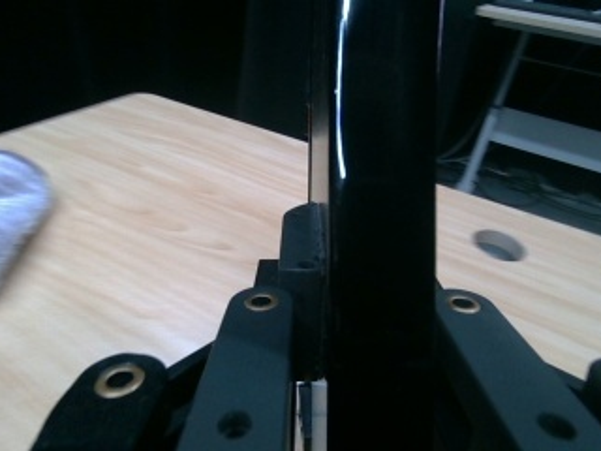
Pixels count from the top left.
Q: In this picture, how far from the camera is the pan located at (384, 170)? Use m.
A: 0.061 m
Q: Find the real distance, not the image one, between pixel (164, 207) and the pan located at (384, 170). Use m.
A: 0.360 m
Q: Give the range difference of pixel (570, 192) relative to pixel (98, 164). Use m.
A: 1.372 m
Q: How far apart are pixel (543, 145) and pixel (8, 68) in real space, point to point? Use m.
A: 1.792 m
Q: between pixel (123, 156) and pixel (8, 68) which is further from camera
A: pixel (8, 68)
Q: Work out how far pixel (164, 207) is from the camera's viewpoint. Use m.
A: 0.391 m
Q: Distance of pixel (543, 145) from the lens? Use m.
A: 1.592 m
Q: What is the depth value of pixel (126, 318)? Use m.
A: 0.280 m
